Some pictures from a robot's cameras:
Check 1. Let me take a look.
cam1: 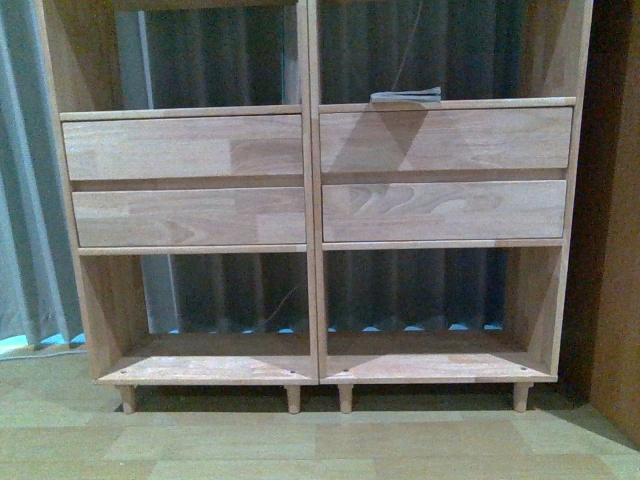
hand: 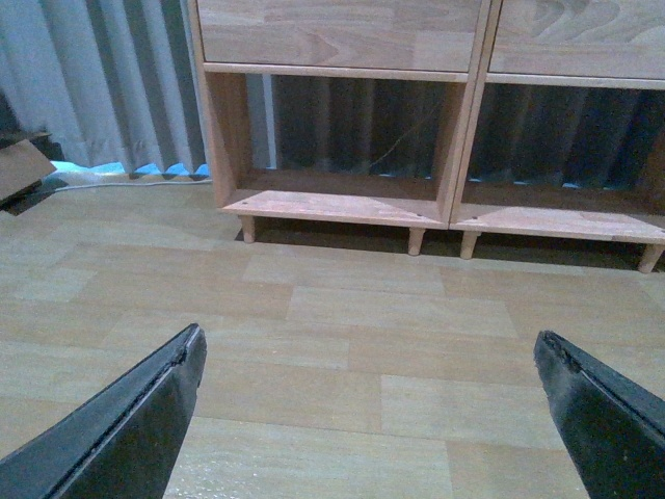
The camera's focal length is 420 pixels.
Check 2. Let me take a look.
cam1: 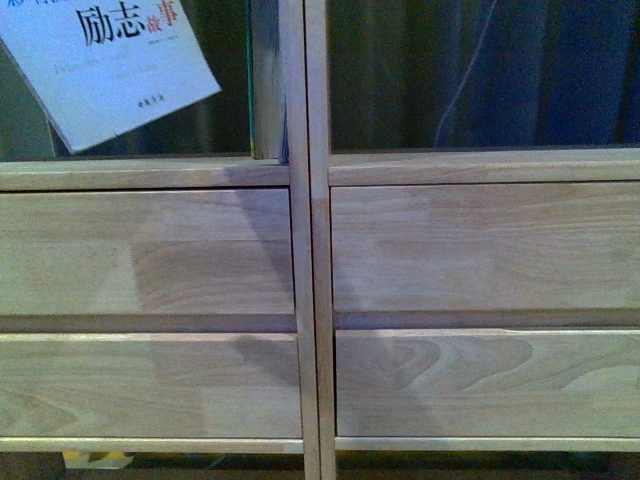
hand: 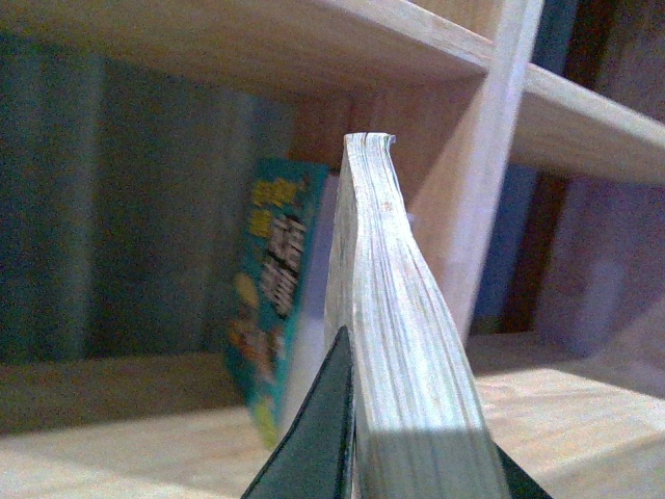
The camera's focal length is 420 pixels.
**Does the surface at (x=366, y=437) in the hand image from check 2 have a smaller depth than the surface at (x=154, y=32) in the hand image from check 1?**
Yes

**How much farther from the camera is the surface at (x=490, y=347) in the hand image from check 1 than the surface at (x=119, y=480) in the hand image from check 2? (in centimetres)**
52.2 cm

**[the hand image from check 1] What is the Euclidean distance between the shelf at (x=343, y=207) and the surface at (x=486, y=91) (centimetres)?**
~51.5 cm

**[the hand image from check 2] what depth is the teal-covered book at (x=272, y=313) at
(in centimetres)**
~38.8 cm

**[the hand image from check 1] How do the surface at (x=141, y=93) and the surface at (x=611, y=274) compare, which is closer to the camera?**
The surface at (x=611, y=274)

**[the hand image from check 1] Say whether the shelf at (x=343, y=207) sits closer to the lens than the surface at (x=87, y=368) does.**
No

